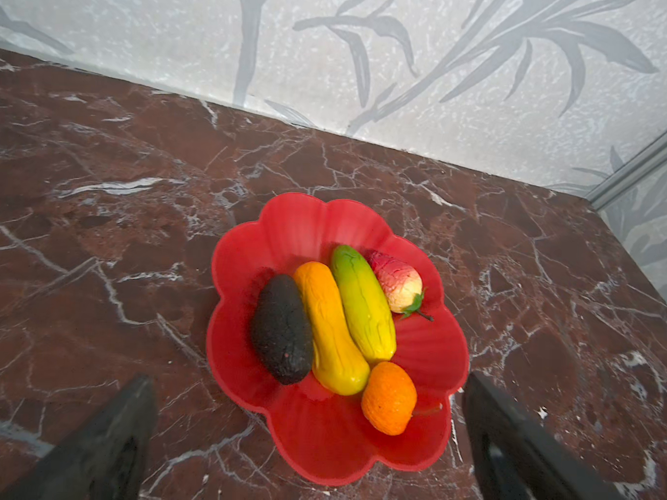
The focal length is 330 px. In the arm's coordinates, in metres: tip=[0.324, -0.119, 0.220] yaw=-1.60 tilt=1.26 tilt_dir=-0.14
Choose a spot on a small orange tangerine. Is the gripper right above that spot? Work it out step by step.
Small orange tangerine: pixel (390, 396)
Going straight down, the gripper lands at: (209, 489)
Gap right in the image ≈ 0.128 m
Gap up in the image ≈ 0.053 m
Image right, in the arm's axes = (cos(yaw), sin(yaw)) = (cos(-1.60), sin(-1.60)) = (-0.029, -1.000)
Image up, in the arm's axes = (-sin(yaw), cos(yaw)) = (1.000, -0.029)
Move = gap right × image right + gap up × image up = 0.128 × (-0.029, -1.000) + 0.053 × (1.000, -0.029) = (0.049, -0.130) m
Goal = tip + move = (0.324, -0.119) + (0.049, -0.130) = (0.373, -0.249) m
Distance to move = √(0.049² + (-0.130)²) = 0.139 m
Lined up (within 0.02 m)? 0.139 ≥ 0.02, so no
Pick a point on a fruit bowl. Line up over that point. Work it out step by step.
Fruit bowl: pixel (328, 441)
Going straight down, the gripper lands at: (209, 489)
Gap right in the image ≈ 0.083 m
Gap up in the image ≈ 0.026 m
Image right, in the arm's axes = (cos(yaw), sin(yaw)) = (cos(-1.60), sin(-1.60)) = (-0.029, -1.000)
Image up, in the arm's axes = (-sin(yaw), cos(yaw)) = (1.000, -0.029)
Move = gap right × image right + gap up × image up = 0.083 × (-0.029, -1.000) + 0.026 × (1.000, -0.029) = (0.024, -0.084) m
Goal = tip + move = (0.324, -0.119) + (0.024, -0.084) = (0.348, -0.203) m
Distance to move = √(0.024² + (-0.084)²) = 0.087 m
Already lined up (within 0.02 m)? 0.087 ≥ 0.02, so no
